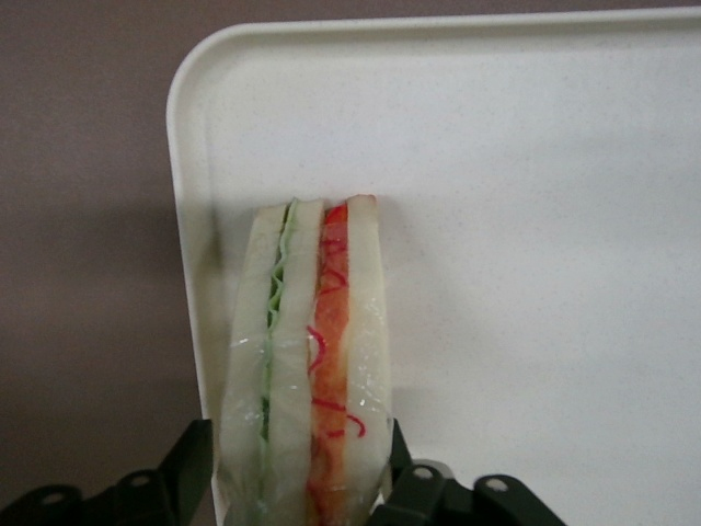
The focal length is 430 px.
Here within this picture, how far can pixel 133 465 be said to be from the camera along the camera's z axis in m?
0.209

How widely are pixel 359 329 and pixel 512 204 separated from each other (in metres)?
0.090

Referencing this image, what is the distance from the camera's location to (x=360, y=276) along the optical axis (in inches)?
5.32

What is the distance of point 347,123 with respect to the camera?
16.8 centimetres

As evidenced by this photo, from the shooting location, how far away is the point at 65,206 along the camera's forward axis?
18.1cm

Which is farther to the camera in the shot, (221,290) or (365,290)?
(221,290)

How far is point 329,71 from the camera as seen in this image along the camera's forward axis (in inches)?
6.45

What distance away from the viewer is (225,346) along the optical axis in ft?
0.627

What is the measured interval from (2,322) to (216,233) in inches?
4.37

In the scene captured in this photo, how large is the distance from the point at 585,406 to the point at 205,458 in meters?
0.163

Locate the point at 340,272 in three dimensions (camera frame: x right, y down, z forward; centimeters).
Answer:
(-0.4, 0.1, 13.5)

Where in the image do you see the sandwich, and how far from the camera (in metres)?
[309, 351], 0.122 metres

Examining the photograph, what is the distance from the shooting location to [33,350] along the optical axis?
0.644 feet

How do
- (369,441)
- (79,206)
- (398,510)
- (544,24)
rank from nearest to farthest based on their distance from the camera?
(398,510), (369,441), (544,24), (79,206)

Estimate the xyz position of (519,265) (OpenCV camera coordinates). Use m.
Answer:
(0.070, -0.001, 0.178)

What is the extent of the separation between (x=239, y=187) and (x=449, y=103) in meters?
0.091

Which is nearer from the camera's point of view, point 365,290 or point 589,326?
point 365,290

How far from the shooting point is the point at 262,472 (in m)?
0.111
